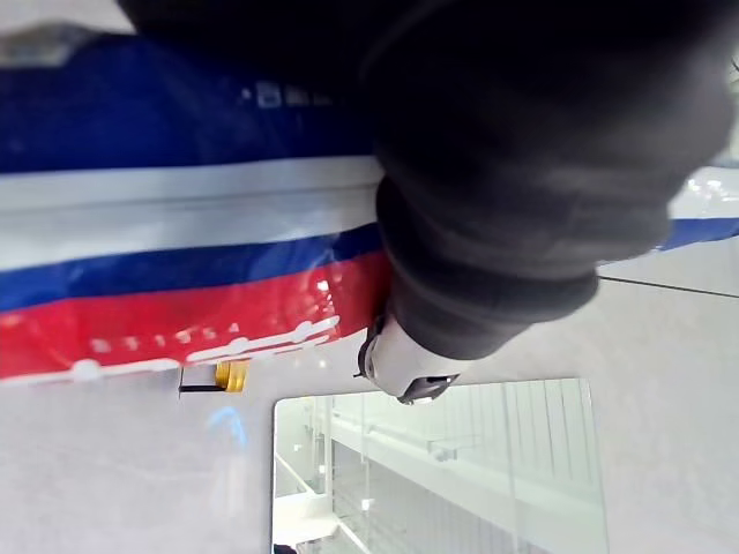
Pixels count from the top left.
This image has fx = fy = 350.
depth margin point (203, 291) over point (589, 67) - 35 millimeters.
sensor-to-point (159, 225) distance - 69 millimeters.
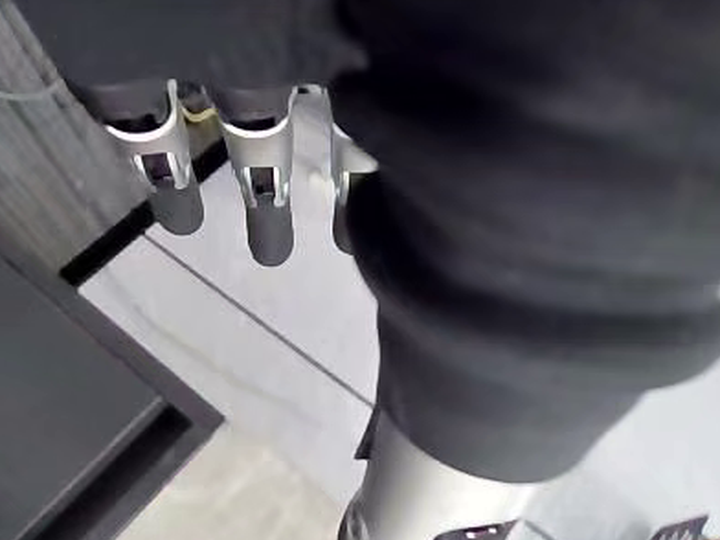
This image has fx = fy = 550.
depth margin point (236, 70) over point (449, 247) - 34 millimeters.
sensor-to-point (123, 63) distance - 95 millimeters.
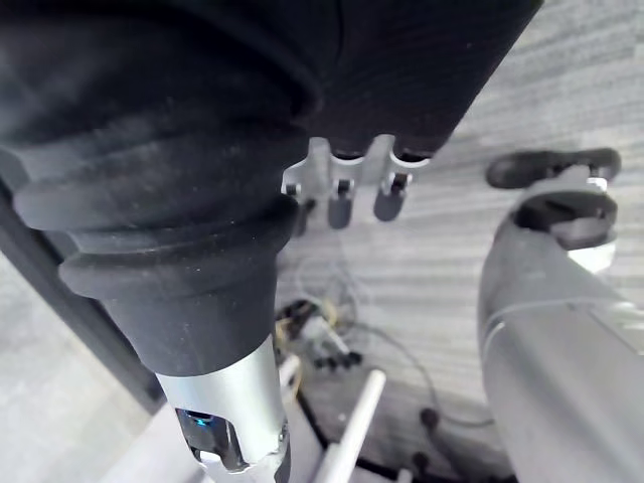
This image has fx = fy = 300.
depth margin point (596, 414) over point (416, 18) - 105 millimeters.
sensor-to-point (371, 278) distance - 867 millimeters.
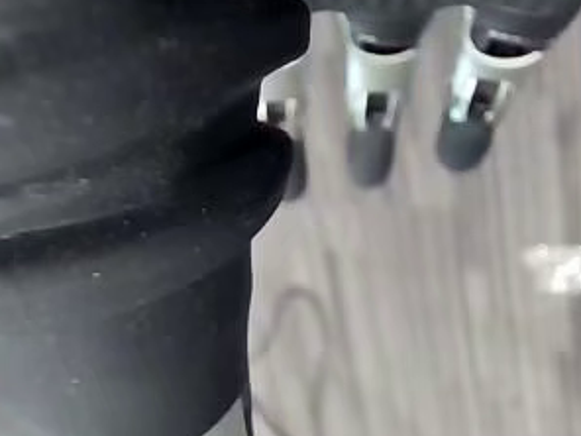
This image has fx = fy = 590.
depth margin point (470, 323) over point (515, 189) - 136 millimeters.
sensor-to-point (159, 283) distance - 61 millimeters.
